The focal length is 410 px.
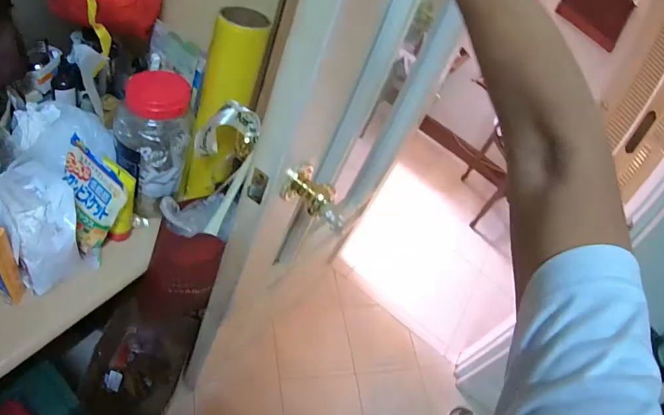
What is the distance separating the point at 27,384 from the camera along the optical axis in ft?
2.160

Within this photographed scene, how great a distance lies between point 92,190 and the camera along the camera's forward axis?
58.6 centimetres

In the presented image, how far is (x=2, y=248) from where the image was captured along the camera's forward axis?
16.45 inches

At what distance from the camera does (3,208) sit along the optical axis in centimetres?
45.1

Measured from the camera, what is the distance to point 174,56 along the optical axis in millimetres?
682

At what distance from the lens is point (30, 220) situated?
0.475 meters

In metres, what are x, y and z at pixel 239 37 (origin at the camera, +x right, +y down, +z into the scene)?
(-0.130, -0.257, 0.567)

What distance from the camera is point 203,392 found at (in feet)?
4.107

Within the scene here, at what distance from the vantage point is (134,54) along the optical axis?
752mm

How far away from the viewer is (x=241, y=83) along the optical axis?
620mm

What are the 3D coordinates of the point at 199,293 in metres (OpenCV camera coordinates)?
(-0.262, 0.174, 0.778)

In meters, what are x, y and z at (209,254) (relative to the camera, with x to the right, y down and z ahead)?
(-0.214, 0.084, 0.690)
